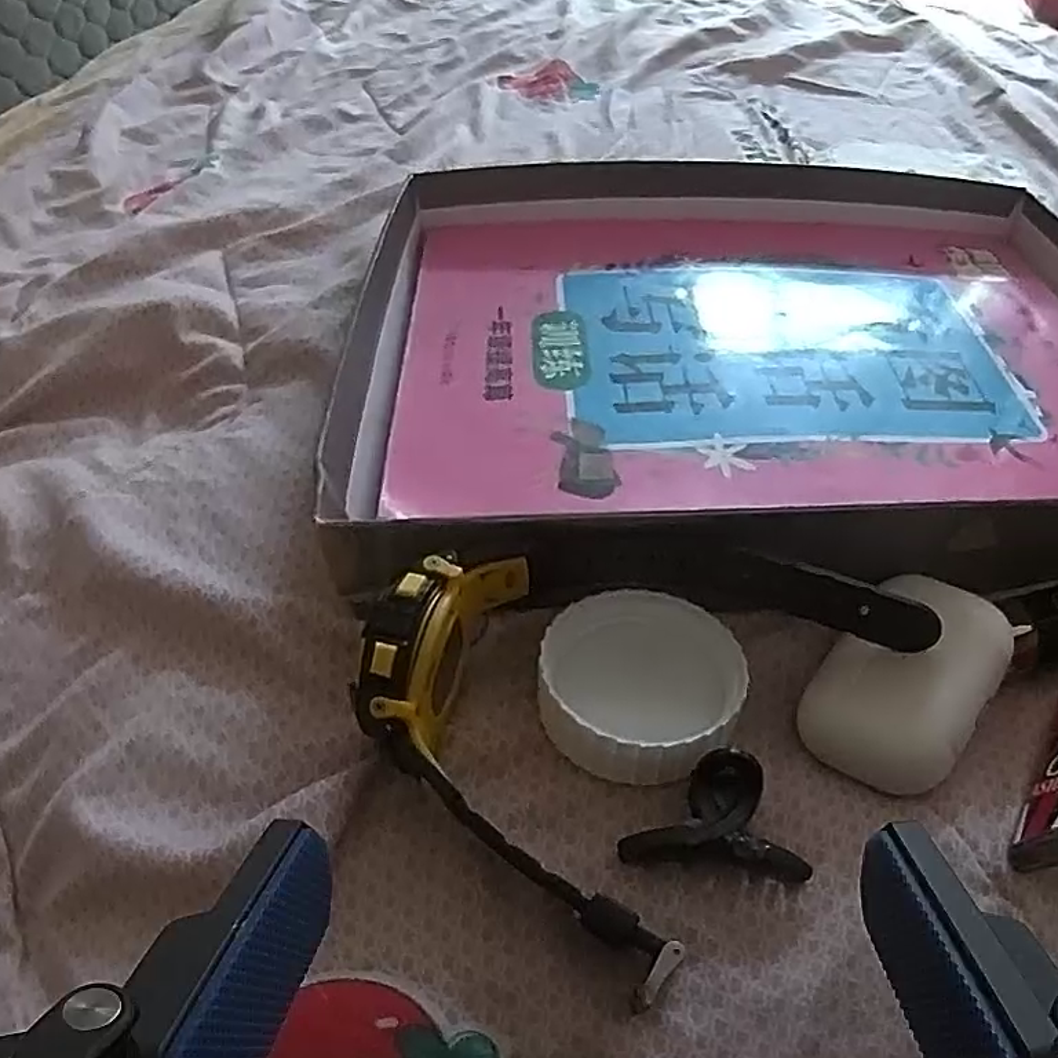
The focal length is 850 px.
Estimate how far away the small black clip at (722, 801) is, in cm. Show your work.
Physical span ≈ 2.5 cm
Opposite edges: (714, 862), (729, 750)
Span in pixels = √((729 - 714)² + (862 - 750)²) = 113 px
Depth = focal length · physical span / span in pixels = 850 · 2.5 / 113 = 18.8 cm
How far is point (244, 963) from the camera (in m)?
0.083
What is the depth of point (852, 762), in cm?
19.6
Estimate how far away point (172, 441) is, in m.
0.265
